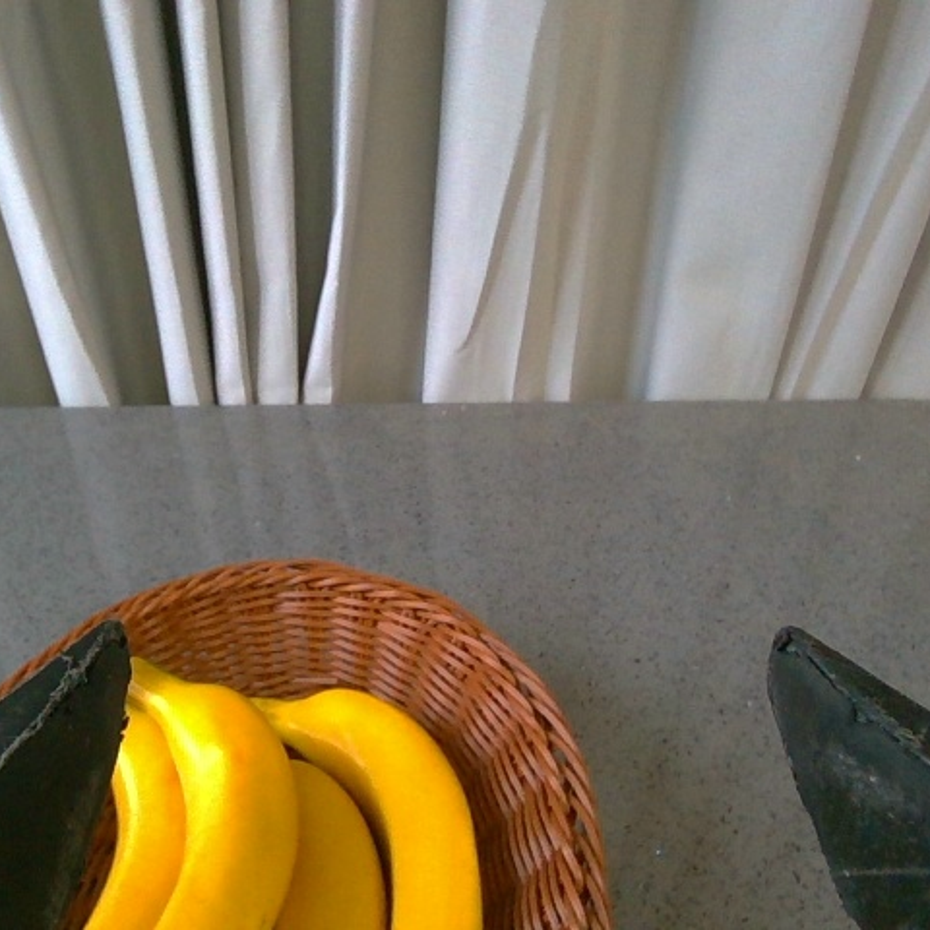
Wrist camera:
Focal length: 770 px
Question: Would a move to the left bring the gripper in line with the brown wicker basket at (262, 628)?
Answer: Yes.

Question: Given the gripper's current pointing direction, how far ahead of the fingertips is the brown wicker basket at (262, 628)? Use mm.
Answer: 207mm.

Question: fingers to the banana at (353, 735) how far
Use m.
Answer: 0.226m.

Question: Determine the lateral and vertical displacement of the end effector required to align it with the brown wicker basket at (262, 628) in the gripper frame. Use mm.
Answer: Left 67mm, then down 180mm.

